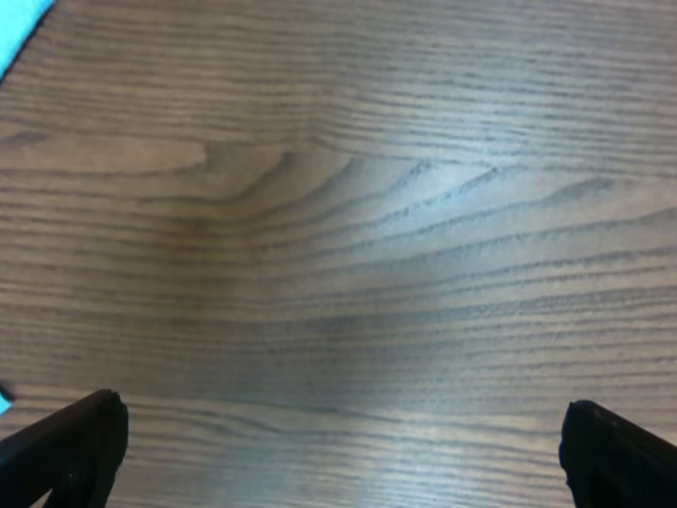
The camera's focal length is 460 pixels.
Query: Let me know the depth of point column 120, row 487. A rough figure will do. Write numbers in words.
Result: twenty-three centimetres
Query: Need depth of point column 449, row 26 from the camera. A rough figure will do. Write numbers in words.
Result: twenty centimetres
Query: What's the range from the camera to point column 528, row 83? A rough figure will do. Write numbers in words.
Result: twenty centimetres
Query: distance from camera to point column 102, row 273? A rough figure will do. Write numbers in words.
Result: twenty-two centimetres
